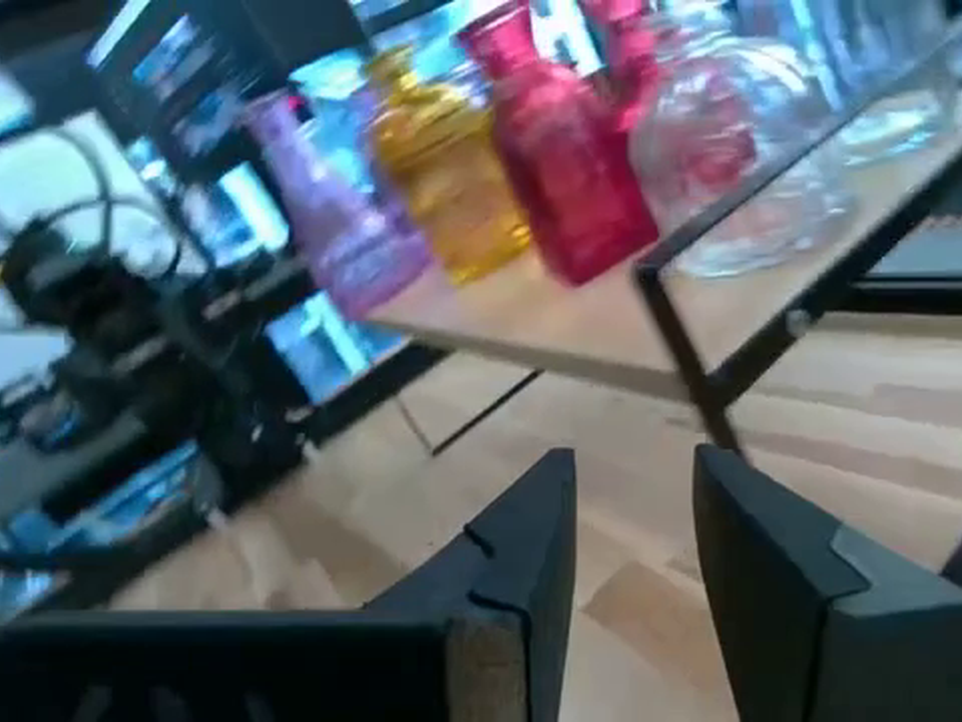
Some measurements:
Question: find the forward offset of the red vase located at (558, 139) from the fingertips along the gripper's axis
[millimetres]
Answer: 184 mm

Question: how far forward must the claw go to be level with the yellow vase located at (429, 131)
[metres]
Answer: 0.284 m

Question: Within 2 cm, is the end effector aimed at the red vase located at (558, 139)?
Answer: No

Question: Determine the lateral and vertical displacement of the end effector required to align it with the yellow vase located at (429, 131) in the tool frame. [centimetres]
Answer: Left 9.0 cm; up 4.9 cm

